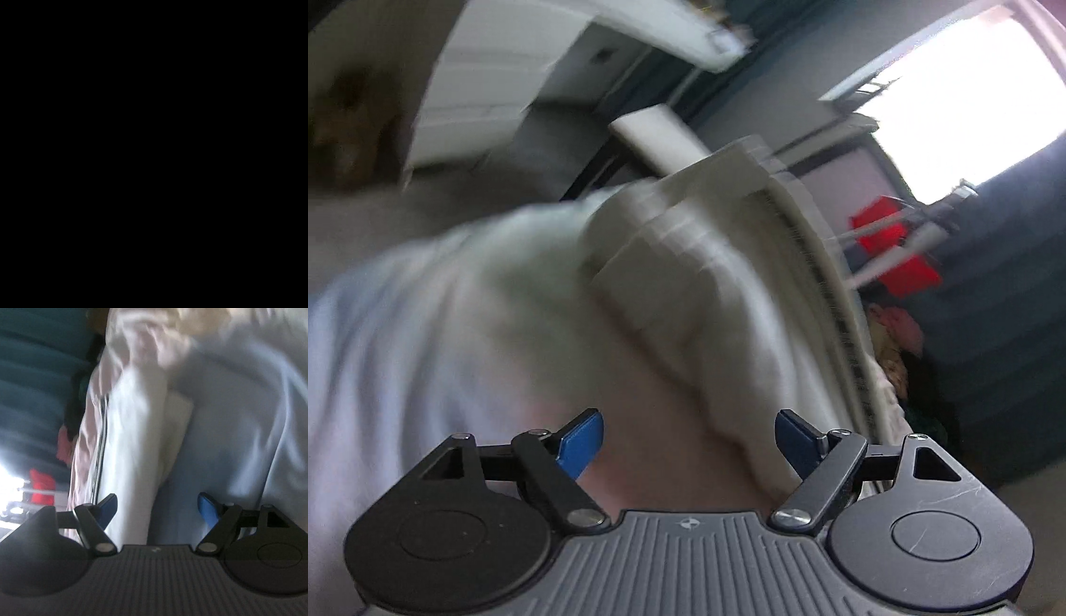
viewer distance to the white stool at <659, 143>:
91 cm
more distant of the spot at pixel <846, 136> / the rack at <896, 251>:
the rack at <896, 251>
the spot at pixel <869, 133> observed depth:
68 cm
